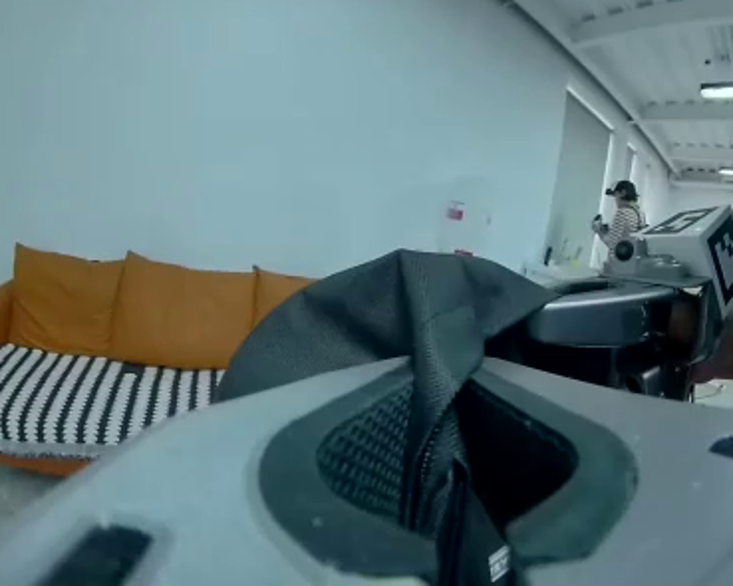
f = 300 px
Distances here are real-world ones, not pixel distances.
spatial distance the point at <253, 120> to the point at <207, 78>: 0.25 metres.
camera-to-point at <654, 157> distance: 2.78 metres.
distance from camera to the point at <398, 134>: 1.33 metres.
